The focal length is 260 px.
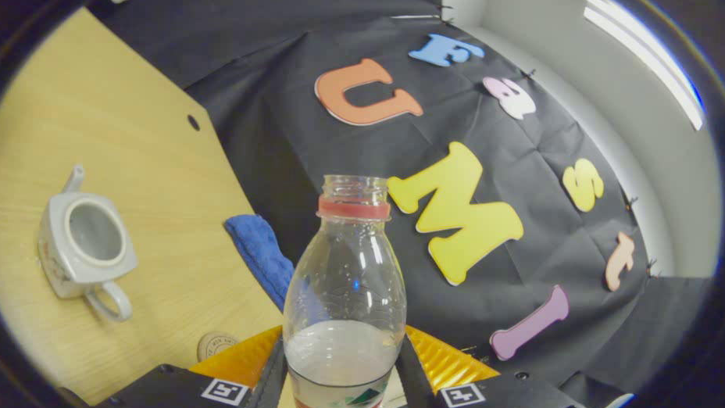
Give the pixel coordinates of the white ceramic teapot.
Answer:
(83, 247)

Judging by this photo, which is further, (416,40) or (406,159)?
(416,40)

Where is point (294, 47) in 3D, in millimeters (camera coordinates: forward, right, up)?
(798, -259, 730)

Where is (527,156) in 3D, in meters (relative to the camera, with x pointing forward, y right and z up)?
(0.727, 0.585, 0.197)

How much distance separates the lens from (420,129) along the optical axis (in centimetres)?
74.9

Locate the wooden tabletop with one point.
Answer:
(102,125)

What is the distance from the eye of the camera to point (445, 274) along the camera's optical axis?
0.60m

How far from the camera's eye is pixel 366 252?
0.10 m

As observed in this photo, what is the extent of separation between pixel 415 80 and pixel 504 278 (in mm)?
816

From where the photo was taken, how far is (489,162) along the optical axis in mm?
705

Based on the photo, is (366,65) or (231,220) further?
(366,65)

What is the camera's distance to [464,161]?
703 millimetres

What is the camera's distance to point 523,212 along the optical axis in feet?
2.14

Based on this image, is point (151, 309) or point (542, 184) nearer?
point (151, 309)

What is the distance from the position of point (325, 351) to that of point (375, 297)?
3.7 centimetres

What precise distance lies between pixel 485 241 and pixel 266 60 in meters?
1.06

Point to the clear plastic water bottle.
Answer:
[346,298]

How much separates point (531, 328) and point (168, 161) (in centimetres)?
97.9

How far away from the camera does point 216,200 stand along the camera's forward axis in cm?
47.5

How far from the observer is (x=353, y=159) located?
68.9 cm
